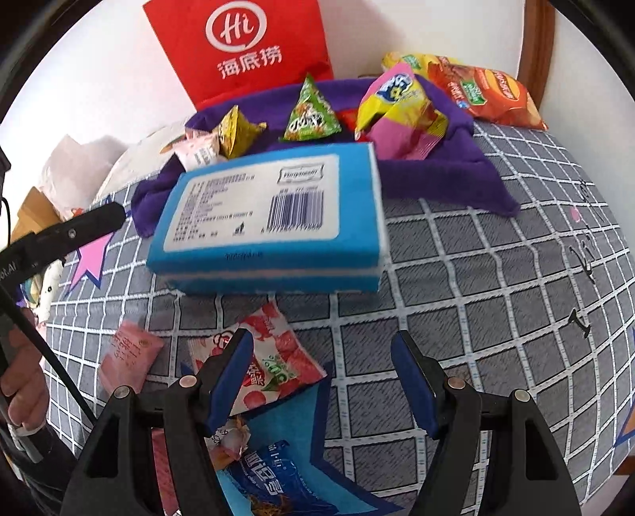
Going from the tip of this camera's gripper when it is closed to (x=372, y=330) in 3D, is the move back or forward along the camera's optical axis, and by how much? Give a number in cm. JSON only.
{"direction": "forward", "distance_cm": 2.0}

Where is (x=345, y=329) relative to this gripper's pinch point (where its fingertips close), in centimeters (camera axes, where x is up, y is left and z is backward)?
(-0.1, -1.3, -2.3)

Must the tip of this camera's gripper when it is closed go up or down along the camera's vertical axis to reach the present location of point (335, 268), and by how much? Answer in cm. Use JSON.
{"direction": "up", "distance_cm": 3.7}

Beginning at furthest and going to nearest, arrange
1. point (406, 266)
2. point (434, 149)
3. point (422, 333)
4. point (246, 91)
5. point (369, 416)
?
point (246, 91)
point (434, 149)
point (406, 266)
point (422, 333)
point (369, 416)

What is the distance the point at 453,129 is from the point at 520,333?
0.657ft

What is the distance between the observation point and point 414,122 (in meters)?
0.167

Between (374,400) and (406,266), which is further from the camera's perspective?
(406,266)

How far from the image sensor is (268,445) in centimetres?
12.2

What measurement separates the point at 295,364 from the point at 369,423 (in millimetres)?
57

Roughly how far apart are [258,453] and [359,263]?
0.125m

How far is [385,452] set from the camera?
0.110 metres

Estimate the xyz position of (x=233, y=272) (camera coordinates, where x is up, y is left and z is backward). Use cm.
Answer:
(-0.1, 5.3, -13.9)

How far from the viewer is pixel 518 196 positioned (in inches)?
6.94

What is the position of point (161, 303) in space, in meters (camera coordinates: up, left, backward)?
(-0.029, 0.144, -0.183)

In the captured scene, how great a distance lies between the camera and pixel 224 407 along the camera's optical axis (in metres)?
0.073

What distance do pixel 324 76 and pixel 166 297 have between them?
13.96 inches

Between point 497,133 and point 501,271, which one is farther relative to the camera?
point 497,133

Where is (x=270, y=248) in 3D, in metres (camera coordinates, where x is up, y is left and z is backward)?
(0.011, 0.026, -0.122)

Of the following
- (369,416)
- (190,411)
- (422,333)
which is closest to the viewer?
(190,411)

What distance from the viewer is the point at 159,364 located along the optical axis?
0.156m

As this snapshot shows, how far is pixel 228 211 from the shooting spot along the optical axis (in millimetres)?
136

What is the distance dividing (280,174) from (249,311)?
96 mm

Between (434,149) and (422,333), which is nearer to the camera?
(422,333)

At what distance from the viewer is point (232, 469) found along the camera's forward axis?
10.2 cm

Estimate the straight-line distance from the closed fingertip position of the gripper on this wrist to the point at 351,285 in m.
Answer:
0.037

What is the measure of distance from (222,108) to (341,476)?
443mm

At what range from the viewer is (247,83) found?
27.4 cm
